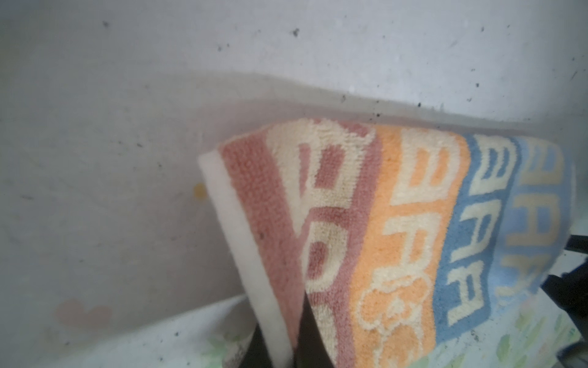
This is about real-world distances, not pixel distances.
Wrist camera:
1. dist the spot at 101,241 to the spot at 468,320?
~22.7 centimeters.
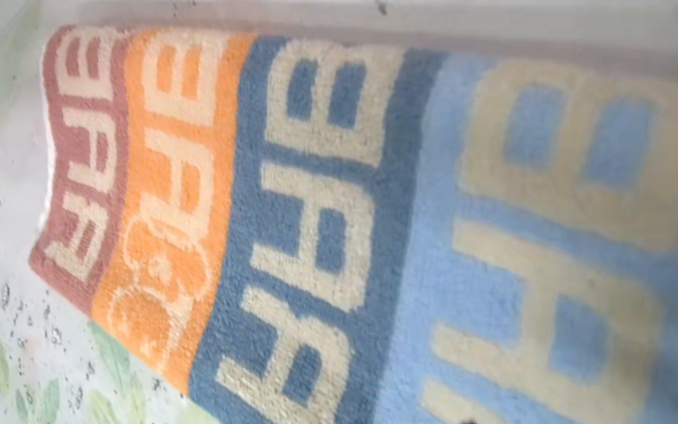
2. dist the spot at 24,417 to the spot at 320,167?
~27.4 centimeters.
